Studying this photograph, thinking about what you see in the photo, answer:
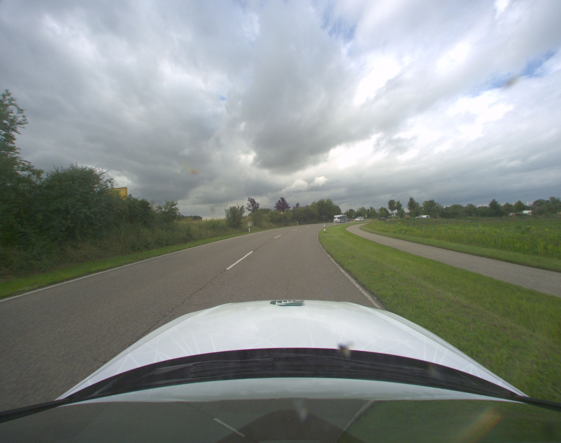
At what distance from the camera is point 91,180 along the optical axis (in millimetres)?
8702

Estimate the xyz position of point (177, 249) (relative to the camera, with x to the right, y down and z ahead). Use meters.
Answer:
(-5.55, 1.49, 10.89)

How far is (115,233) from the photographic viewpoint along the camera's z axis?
10.8 metres

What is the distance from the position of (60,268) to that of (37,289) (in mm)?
3119

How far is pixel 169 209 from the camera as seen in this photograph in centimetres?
1646

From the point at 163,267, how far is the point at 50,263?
11.2 feet

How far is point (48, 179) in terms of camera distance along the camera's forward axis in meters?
8.95

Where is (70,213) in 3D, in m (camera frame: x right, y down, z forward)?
(-8.20, -0.26, 8.03)

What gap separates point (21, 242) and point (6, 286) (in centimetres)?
298

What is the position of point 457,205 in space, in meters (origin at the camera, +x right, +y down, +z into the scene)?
(65.83, -5.54, 79.90)

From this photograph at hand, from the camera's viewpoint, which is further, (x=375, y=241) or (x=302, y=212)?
(x=302, y=212)

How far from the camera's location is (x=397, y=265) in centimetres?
715

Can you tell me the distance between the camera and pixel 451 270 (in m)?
6.18

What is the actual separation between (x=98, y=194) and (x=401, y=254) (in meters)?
13.0

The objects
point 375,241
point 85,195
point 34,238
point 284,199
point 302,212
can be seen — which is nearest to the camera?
point 34,238

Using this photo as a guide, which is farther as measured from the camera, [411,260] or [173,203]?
[173,203]

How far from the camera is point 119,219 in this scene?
1159 centimetres

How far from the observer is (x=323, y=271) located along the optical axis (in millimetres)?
6201

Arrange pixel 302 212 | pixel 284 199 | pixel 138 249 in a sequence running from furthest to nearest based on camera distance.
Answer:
1. pixel 284 199
2. pixel 302 212
3. pixel 138 249

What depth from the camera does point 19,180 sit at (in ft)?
23.0

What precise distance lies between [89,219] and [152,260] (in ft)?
10.6

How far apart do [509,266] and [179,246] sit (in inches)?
599

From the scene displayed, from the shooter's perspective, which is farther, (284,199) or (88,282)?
(284,199)
